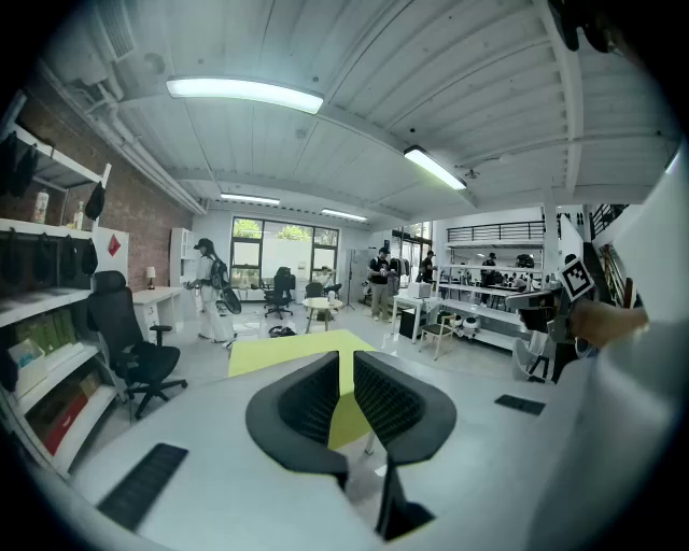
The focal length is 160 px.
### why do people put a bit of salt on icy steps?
it lowers water's freezing point, melting the ice

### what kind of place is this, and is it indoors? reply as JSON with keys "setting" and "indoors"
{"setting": "open workshop or office space", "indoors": true}

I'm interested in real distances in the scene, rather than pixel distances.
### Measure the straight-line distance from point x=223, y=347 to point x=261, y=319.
~1.78 meters

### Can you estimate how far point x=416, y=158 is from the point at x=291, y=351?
~2.90 meters

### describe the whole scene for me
A wide fisheye view from a gripper with two black ribbed jaws, looking over a yellow-green tabletop in a bright white room. There are shelves and a black office chair on the left, with windows at the back. Several people are standing around further in, near desks, chairs and more shelving.

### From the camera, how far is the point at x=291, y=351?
~1.12 meters

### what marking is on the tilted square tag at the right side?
black and white fiducial-style pattern

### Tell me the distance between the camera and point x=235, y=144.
~2.27 meters

